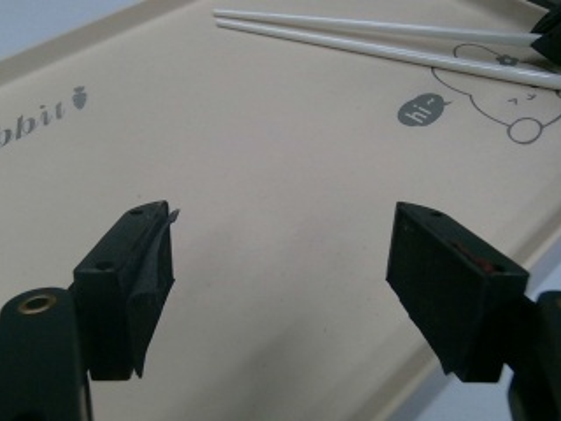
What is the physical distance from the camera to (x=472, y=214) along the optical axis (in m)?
0.18

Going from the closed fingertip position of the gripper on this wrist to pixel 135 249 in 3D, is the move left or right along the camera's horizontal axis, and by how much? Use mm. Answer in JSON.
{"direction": "left", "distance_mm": 29}

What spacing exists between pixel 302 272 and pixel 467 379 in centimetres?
8.5

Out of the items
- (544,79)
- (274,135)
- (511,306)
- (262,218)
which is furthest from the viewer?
(544,79)

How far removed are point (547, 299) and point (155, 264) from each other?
7.6 cm

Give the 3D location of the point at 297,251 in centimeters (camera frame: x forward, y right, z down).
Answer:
(16.2, 0.7, 1.7)

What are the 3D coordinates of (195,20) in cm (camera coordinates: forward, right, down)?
(25.6, -5.9, -13.1)

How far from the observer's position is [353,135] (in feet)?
0.66

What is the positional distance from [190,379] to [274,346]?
0.106 ft

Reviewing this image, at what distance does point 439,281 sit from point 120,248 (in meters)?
0.07

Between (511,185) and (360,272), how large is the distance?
87 mm

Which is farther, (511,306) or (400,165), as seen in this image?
(400,165)

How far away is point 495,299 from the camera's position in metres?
0.07

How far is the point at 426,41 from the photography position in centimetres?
24.6

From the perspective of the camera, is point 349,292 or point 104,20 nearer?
point 349,292

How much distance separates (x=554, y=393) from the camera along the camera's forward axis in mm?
58

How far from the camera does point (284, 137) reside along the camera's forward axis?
7.77 inches

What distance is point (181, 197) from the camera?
175 millimetres

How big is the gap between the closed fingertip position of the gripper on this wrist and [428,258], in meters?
0.04

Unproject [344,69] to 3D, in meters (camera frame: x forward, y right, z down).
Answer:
(0.229, 0.037, -0.084)

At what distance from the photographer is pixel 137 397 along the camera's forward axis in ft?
0.42

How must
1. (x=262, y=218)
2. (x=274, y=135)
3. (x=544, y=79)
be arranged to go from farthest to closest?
(x=544, y=79)
(x=274, y=135)
(x=262, y=218)

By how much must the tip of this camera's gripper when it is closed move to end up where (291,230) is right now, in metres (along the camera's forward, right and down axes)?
(0.055, 0.005, 0.002)

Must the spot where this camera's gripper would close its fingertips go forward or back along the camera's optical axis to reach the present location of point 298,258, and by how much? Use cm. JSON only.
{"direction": "forward", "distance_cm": 4.7}

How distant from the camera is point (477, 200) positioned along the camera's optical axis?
0.18 m

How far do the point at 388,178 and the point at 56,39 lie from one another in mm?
215

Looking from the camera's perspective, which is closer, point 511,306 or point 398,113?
point 511,306
